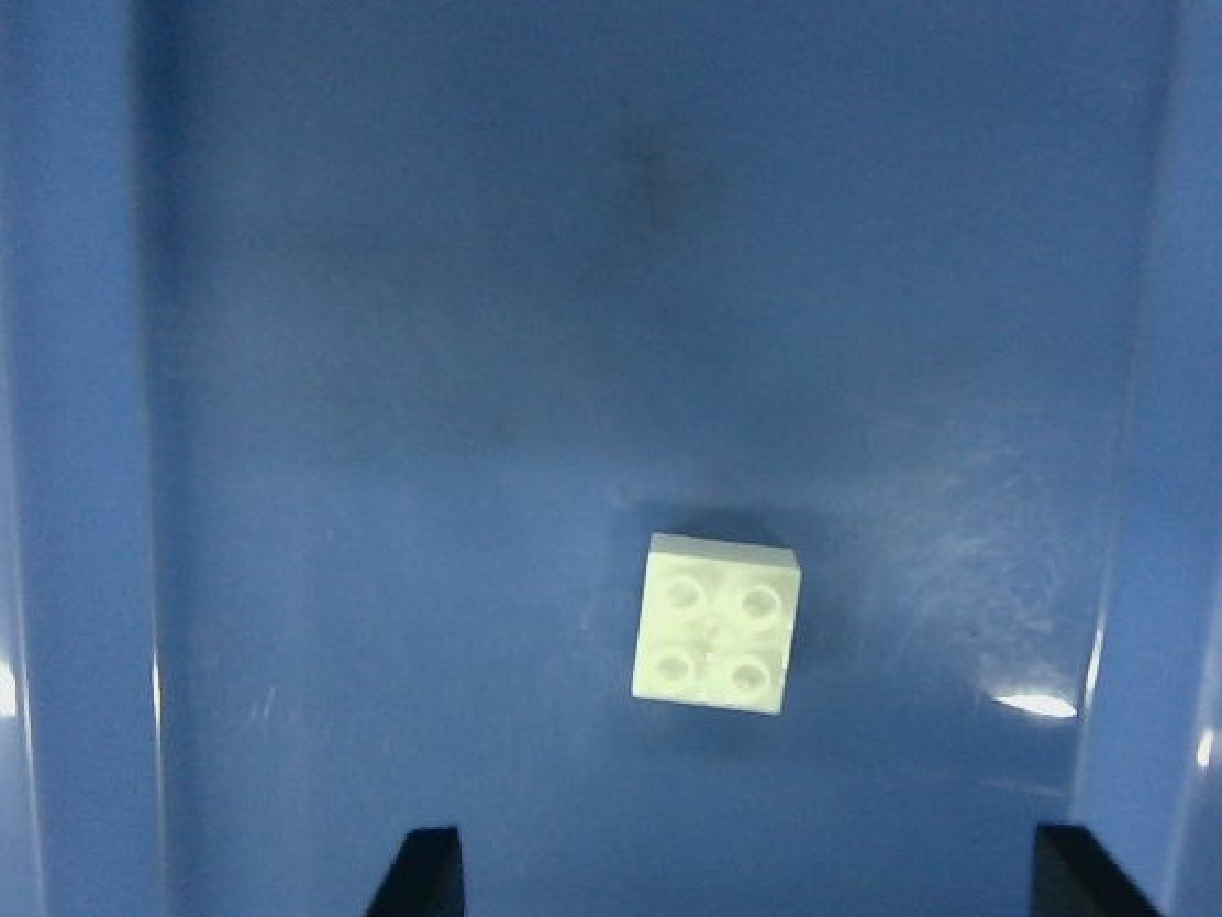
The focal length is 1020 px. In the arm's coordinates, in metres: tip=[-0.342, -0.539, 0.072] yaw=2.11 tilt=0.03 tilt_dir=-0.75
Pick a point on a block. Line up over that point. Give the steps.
Block: pixel (719, 599)
Going straight down, the gripper lands at: (742, 717)
Error right in the image ≈ -0.004 m
Error up in the image ≈ 0.026 m
Image right, in the arm's axes = (cos(yaw), sin(yaw)) = (cos(2.11), sin(2.11)) = (-0.513, 0.858)
Image up, in the arm's axes = (-sin(yaw), cos(yaw)) = (-0.858, -0.513)
Move = error right * image right + error up * image up = -0.004 * (-0.513, 0.858) + 0.026 * (-0.858, -0.513) = (-0.020, -0.017) m
Goal = tip + move = (-0.342, -0.539) + (-0.020, -0.017) = (-0.362, -0.556) m
Distance to move = sqrt((-0.020)^2 + (-0.017)^2) = 0.026 m
Lined up already (within 0.02 m)? 0.026 >= 0.02, so no
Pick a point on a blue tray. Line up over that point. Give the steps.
Blue tray: pixel (407, 280)
Going straight down, the gripper lands at: (742, 717)
Error right in the image ≈ -0.072 m
Error up in the image ≈ 0.094 m
Image right, in the arm's axes = (cos(yaw), sin(yaw)) = (cos(2.11), sin(2.11)) = (-0.513, 0.858)
Image up, in the arm's axes = (-sin(yaw), cos(yaw)) = (-0.858, -0.513)
Move = error right * image right + error up * image up = -0.072 * (-0.513, 0.858) + 0.094 * (-0.858, -0.513) = (-0.044, -0.110) m
Goal = tip + move = (-0.342, -0.539) + (-0.044, -0.110) = (-0.386, -0.649) m
Distance to move = sqrt((-0.044)^2 + (-0.110)^2) = 0.118 m
Lined up already (within 0.02 m)? 0.118 >= 0.02, so no
